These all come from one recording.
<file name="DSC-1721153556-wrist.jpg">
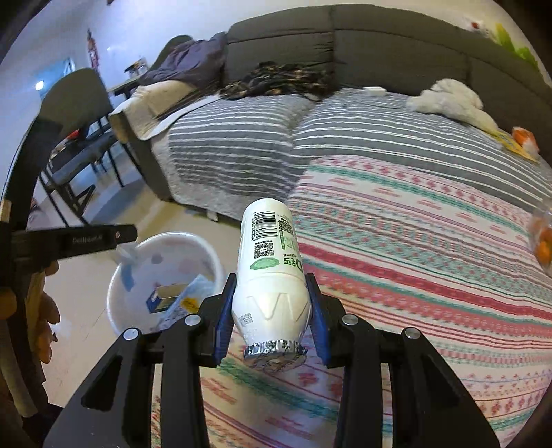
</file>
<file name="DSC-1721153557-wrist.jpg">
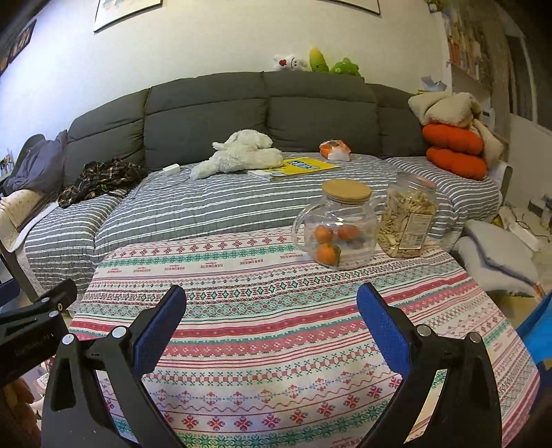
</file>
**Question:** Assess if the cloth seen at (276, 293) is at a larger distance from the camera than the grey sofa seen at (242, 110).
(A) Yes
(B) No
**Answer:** B

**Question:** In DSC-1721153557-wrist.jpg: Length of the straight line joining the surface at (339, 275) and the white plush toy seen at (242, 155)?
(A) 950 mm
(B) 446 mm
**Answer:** B

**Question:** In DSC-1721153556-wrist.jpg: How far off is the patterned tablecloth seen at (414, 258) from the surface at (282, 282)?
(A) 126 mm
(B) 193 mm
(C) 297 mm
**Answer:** B

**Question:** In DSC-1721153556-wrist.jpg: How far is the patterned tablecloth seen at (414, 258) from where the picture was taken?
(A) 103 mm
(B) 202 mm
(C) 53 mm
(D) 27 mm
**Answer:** B

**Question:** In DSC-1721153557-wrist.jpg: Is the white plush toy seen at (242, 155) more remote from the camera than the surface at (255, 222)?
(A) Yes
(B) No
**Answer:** A

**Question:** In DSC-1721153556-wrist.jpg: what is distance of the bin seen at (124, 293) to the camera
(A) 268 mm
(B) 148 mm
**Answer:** A

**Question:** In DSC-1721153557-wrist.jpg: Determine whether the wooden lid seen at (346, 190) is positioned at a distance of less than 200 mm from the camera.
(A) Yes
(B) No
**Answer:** B

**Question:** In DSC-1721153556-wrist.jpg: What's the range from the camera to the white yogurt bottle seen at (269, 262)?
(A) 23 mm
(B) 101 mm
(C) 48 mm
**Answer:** B

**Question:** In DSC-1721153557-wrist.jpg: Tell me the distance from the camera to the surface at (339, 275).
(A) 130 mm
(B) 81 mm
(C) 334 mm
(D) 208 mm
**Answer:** C

